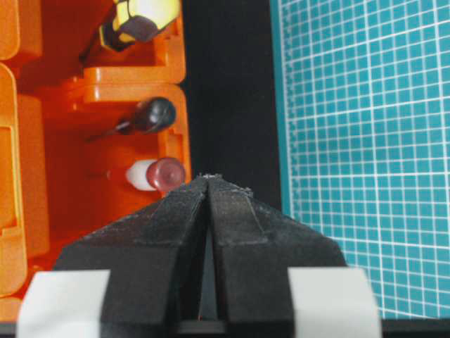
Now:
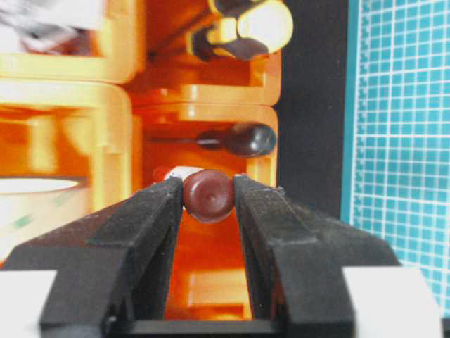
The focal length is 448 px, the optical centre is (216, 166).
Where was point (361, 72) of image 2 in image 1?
[286, 60]
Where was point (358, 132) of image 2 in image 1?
[289, 117]
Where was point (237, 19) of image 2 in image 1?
[128, 1]
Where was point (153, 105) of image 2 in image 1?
[66, 94]
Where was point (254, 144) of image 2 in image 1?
[153, 116]
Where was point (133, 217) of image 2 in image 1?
on the gripper
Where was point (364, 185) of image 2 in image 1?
[299, 167]
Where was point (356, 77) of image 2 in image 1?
[282, 65]
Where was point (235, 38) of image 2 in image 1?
[127, 18]
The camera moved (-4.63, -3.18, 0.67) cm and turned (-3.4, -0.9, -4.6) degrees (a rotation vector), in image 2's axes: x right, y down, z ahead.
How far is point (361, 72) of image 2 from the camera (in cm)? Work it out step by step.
Same point in image 1: (286, 60)
Lens distortion: small
Corrected for the turn = (286, 60) rotated by (3.4, 0.9, 4.6) degrees = (304, 38)
Shift in x = 304 - 361 = -57 px
Pixels from centre = 304 - 216 = 88 px
Depth = (focal length × move right - pixels from centre × move ahead) / shift = (448 × (-4.63) - 88 × 0.67) / (-57) = (-2074.24 - 58.96) / (-57) = -2133.2 / (-57) = 37.4 cm
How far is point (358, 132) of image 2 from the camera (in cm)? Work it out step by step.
Same point in image 1: (289, 117)
Lens distortion: small
Corrected for the turn = (289, 117) rotated by (3.4, 0.9, 4.6) degrees = (302, 96)
Shift in x = 302 - 358 = -56 px
Pixels from centre = 302 - 216 = 86 px
Depth = (focal length × move right - pixels from centre × move ahead) / shift = (448 × (-4.63) - 86 × 0.67) / (-56) = (-2074.24 - 57.62) / (-56) = -2131.86 / (-56) = 38.1 cm
